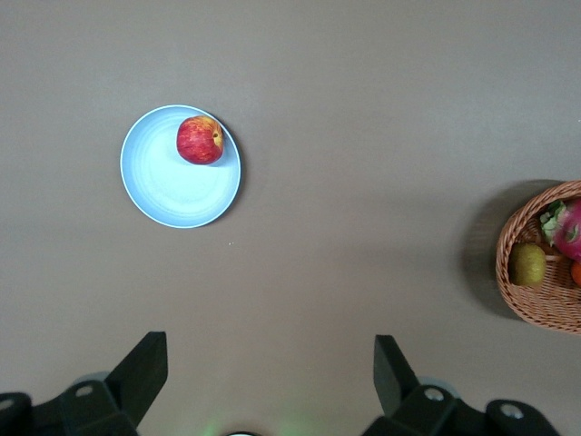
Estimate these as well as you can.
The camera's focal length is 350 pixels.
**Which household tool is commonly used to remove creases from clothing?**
An iron

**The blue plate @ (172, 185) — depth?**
59.7 cm

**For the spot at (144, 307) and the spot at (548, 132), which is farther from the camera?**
The spot at (144, 307)

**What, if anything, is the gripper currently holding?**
The gripper is not holding anything.

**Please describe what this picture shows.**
The picture shows a grey surface with a red and yellow fruit on a light blue plate, a wicker basket of produce at the right edge, and two black gripper fingers at the bottom.

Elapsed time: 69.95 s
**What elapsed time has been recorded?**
69.95 seconds

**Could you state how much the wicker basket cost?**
The price of the basket cannot be determined from the photo.

